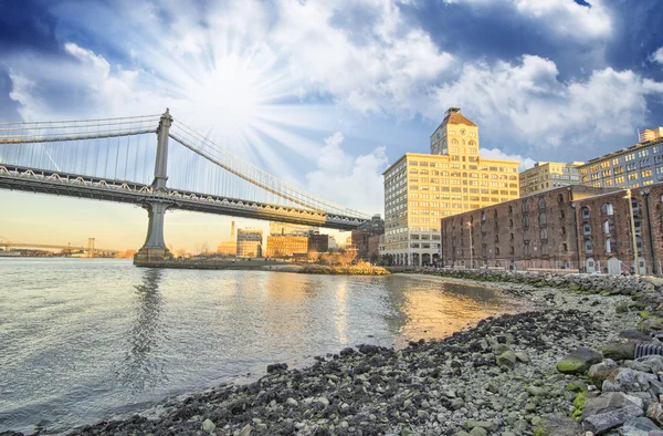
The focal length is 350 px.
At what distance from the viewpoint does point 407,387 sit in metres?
9.46

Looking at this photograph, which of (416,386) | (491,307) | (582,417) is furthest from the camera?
(491,307)

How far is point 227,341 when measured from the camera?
17.0m

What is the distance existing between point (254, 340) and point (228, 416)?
30.0 ft

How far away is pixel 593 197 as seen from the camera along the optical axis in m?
51.9

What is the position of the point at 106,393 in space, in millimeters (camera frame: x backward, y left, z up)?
(-10625, 6746, -5254)

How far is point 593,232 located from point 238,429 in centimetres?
5963

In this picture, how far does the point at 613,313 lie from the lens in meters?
20.5

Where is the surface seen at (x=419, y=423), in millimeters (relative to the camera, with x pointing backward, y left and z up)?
(-7320, -1816, -4236)

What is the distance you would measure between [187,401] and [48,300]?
30.4 meters

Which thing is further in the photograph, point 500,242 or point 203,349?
point 500,242

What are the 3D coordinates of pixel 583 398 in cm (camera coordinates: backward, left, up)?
(-708, -505, -361)

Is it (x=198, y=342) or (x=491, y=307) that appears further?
(x=491, y=307)

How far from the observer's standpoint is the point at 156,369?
42.0 feet

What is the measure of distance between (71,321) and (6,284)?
3669cm

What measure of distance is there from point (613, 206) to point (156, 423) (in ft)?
195

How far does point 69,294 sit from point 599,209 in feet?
220

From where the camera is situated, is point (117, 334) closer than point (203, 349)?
No

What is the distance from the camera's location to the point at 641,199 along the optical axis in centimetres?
4512

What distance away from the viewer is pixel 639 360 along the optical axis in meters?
8.30

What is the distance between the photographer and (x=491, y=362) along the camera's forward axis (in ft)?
37.2

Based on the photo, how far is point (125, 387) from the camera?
11031 mm

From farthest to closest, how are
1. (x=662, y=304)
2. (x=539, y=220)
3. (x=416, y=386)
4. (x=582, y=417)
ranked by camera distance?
(x=539, y=220)
(x=662, y=304)
(x=416, y=386)
(x=582, y=417)
